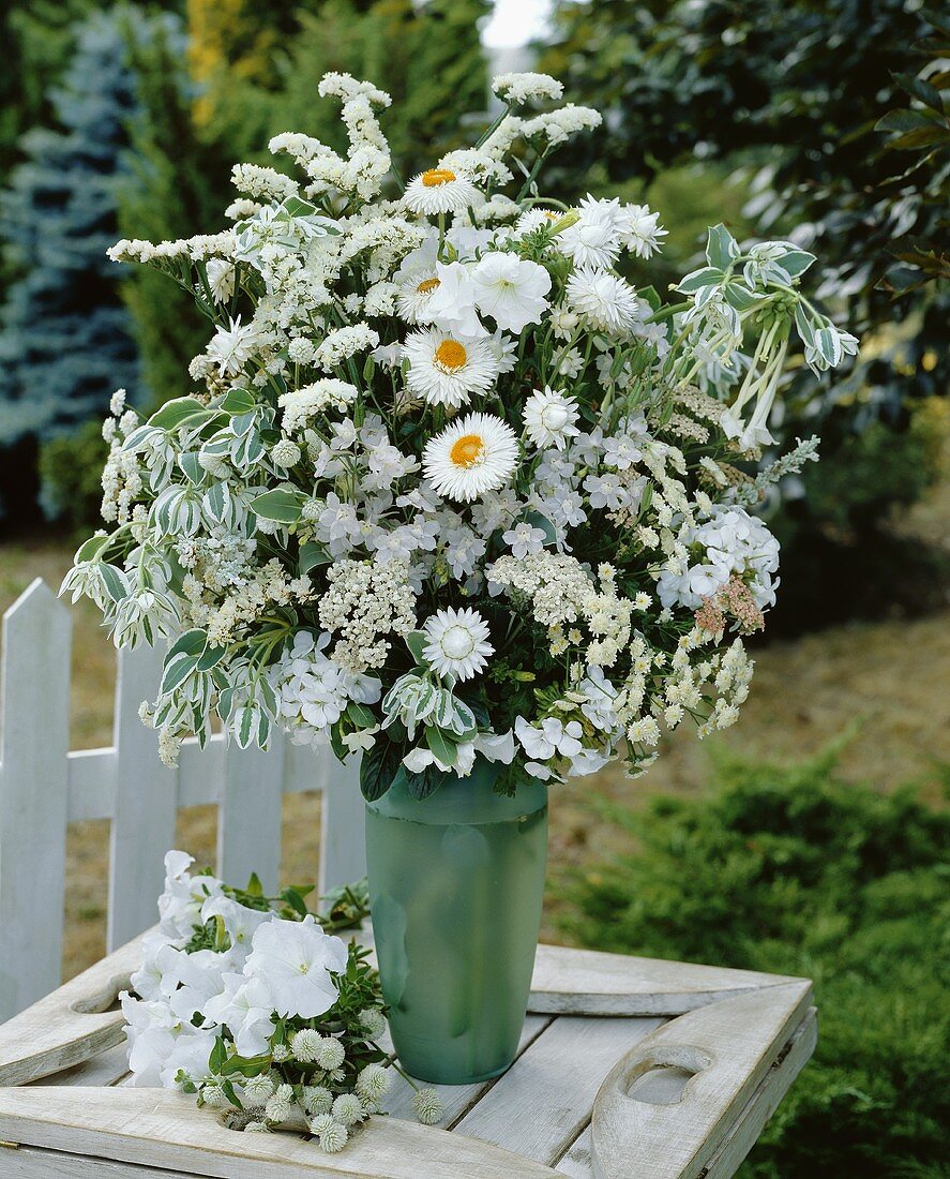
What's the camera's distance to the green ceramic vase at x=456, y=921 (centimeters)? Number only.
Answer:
132
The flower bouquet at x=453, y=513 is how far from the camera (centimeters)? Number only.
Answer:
126
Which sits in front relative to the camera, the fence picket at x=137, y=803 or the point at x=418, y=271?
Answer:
point at x=418, y=271
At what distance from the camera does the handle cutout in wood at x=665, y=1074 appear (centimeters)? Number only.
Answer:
138
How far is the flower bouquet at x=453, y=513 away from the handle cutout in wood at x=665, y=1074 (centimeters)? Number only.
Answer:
44
